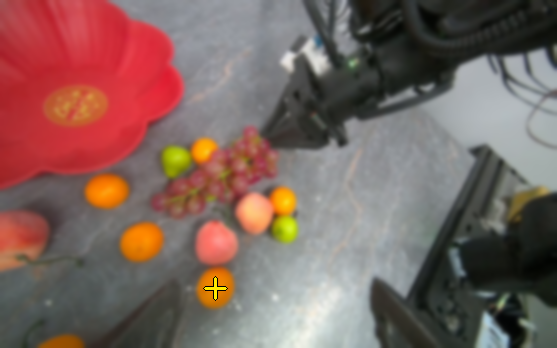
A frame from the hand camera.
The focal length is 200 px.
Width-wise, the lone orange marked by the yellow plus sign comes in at 32 millimeters.
